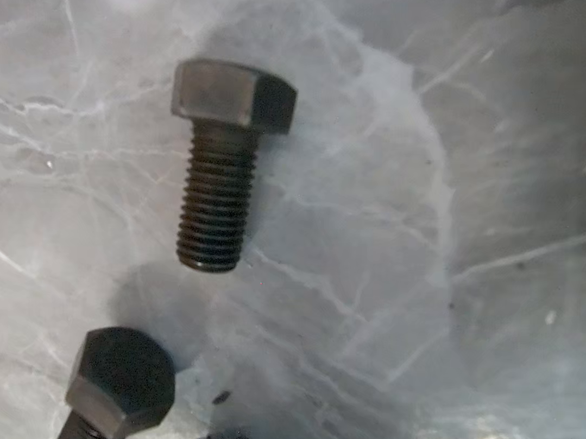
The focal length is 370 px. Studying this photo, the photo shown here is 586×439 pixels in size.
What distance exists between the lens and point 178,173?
0.301ft

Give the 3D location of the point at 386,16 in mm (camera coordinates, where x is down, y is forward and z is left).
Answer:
(-42, 90, -19)

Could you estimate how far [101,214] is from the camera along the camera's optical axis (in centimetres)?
9.3

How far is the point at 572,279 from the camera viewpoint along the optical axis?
9.0 centimetres

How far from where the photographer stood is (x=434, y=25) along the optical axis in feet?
0.294

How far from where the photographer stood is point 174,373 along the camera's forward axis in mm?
87

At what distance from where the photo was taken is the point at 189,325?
0.305 ft

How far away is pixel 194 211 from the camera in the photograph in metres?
0.077

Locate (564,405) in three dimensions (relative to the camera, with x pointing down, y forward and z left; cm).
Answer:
(3.9, 9.1, -5.8)

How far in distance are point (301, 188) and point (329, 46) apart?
0.100ft

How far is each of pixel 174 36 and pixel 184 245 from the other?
5.0 cm

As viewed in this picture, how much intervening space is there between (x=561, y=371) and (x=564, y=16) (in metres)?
0.069

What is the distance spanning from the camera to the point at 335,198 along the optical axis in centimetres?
9.1

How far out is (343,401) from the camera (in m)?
0.092

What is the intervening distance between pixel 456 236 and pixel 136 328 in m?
0.082

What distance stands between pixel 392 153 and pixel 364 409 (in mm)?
58

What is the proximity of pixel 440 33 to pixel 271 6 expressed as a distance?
3.8 centimetres

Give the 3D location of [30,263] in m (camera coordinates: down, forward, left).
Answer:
(0.012, 0.094, 0.077)
